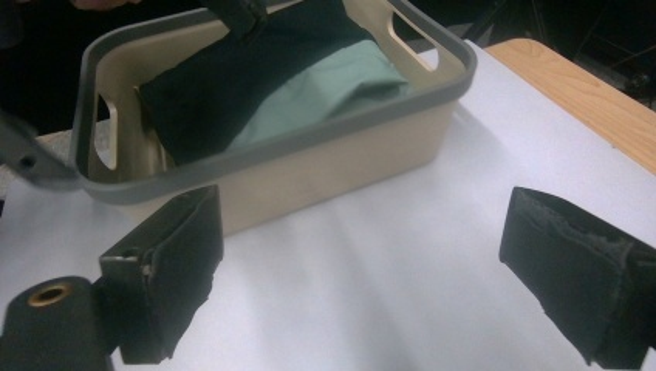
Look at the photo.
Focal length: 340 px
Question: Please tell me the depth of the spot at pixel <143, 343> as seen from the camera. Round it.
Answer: 6 cm

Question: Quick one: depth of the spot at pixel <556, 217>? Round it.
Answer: 7 cm

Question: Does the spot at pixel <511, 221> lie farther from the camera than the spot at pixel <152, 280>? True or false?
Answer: True

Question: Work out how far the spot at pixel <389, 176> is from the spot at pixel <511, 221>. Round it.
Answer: 19 cm

